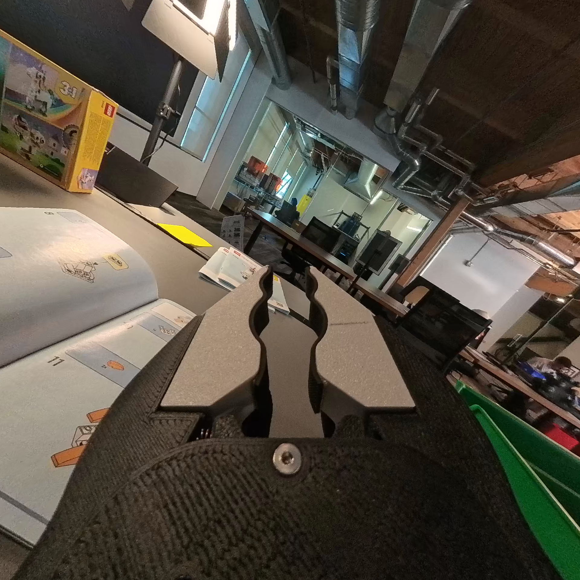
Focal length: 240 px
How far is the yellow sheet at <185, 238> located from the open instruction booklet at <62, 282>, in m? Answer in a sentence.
The Euclidean distance from the yellow sheet at <185, 238> to the open instruction booklet at <62, 282> measures 0.294 metres.

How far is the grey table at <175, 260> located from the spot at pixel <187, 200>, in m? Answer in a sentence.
The Euclidean distance from the grey table at <175, 260> to the spot at pixel <187, 200> measures 4.942 metres.

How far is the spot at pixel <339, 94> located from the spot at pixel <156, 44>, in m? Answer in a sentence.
The Euclidean distance from the spot at pixel <339, 94> to the spot at pixel <156, 44> measures 3.487 metres.

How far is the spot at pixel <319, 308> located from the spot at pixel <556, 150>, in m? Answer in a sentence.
The Euclidean distance from the spot at pixel <319, 308> to the spot at pixel <556, 150> measures 4.114 metres.

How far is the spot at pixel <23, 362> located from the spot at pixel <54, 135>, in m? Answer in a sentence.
The Euclidean distance from the spot at pixel <23, 362> to the spot at pixel <54, 135> measures 0.363 metres.

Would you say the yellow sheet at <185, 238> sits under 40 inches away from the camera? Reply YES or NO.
YES

